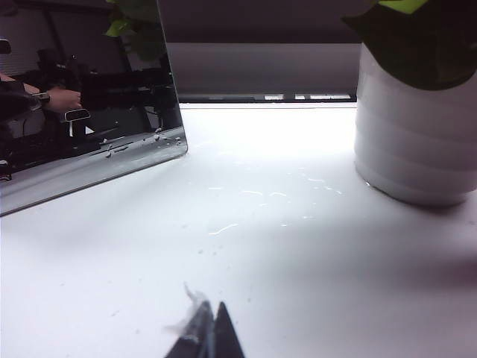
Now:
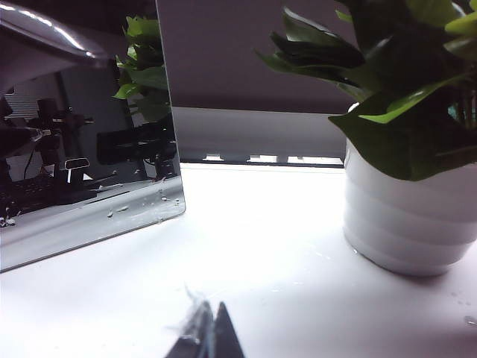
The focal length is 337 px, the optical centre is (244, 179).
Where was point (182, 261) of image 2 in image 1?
[187, 200]
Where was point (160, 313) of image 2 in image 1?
[166, 249]
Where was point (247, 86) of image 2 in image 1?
[249, 16]
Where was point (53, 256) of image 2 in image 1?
[54, 199]
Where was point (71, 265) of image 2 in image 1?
[74, 206]
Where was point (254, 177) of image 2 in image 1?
[259, 115]
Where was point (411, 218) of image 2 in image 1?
[429, 143]
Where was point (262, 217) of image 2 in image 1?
[269, 154]
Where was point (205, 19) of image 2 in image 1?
out of view
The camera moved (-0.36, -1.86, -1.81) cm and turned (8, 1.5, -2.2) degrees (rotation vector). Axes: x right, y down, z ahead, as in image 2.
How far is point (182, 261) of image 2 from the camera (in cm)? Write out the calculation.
Same point in image 1: (187, 200)
Lens distortion: small
Without the rotation = (187, 200) rotated by (-8, -1.5, 2.2) degrees = (175, 246)
Shift in y = 246 - 261 = -15 px
Pixels from centre = 246 - 179 = 67 px
Depth = (focal length * move down - pixels from centre * move ahead) / shift = (337 * (-1.86) - 67 * (-1.81)) / (-15) = (-626.82 - (-121.27)) / (-15) = -505.55 / (-15) = 33.7 cm
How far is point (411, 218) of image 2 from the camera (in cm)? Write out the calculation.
Same point in image 1: (429, 143)
Lens distortion: small
Without the rotation = (429, 143) rotated by (-8, -1.5, 2.2) degrees = (417, 197)
Shift in y = 197 - 218 = -21 px
Pixels from centre = 197 - 179 = 18 px
Depth = (focal length * move down - pixels from centre * move ahead) / shift = (337 * (-1.86) - 18 * (-1.81)) / (-21) = (-626.82 - (-32.58)) / (-21) = -594.24 / (-21) = 28.3 cm
